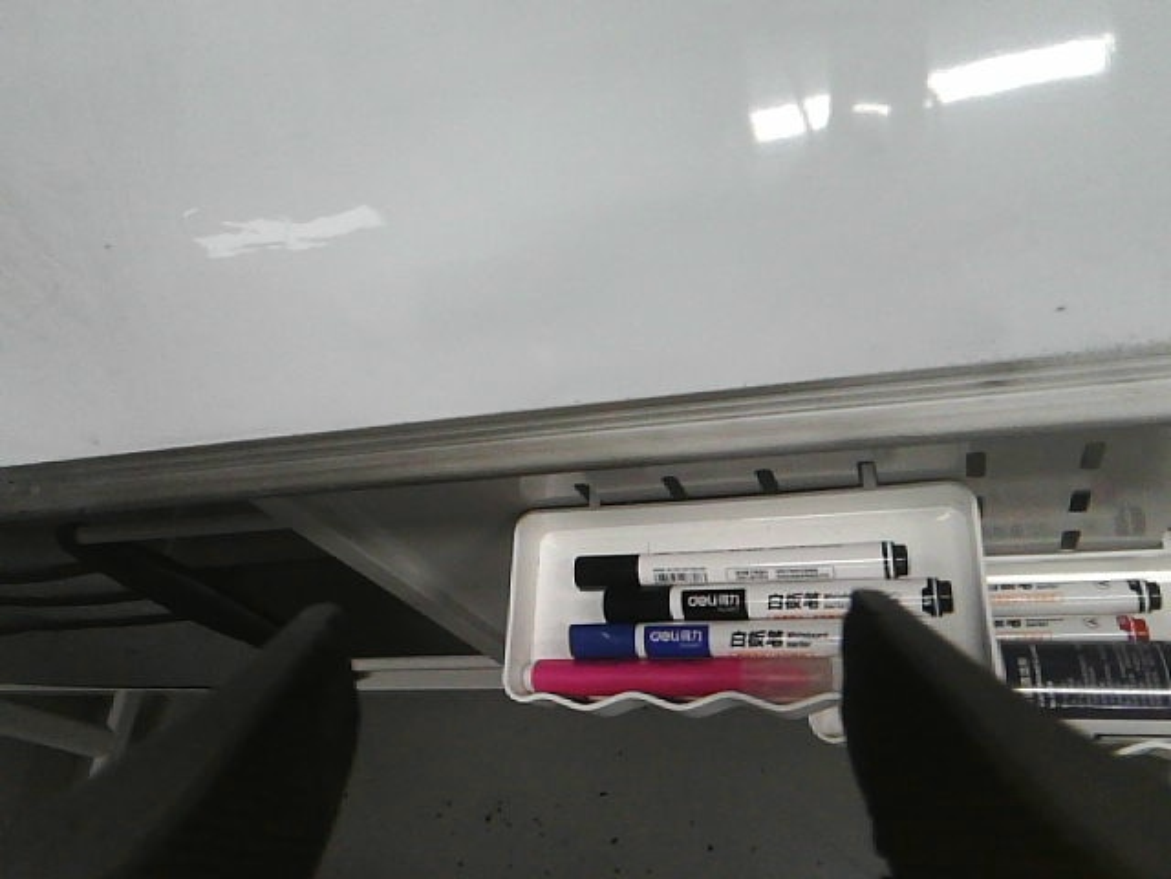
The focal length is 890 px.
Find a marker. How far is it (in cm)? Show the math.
Location: (880, 559)
Edges: (575, 571), (905, 558)
Size in pixels = sqrt((905 - 575)**2 + (571 - 558)**2) = 330 px
Actual size ~ 14.6 cm
Distance = focal length * actual size / size in pixels = 890 * 14.6 / 330 = 39.4 cm
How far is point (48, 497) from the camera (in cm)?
32.9
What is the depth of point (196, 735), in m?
0.083
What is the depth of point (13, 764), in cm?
115.9
